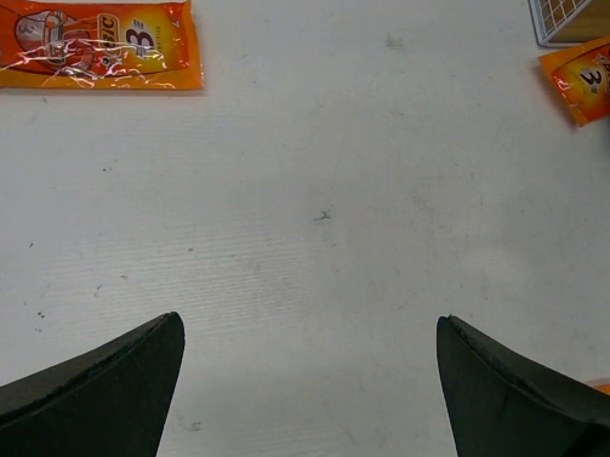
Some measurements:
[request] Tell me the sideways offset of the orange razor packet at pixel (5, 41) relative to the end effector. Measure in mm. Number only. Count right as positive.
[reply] -228
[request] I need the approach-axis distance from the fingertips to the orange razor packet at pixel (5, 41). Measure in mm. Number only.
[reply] 253
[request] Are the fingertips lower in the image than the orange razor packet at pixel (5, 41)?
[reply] yes
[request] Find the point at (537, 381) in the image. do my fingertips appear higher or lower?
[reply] higher
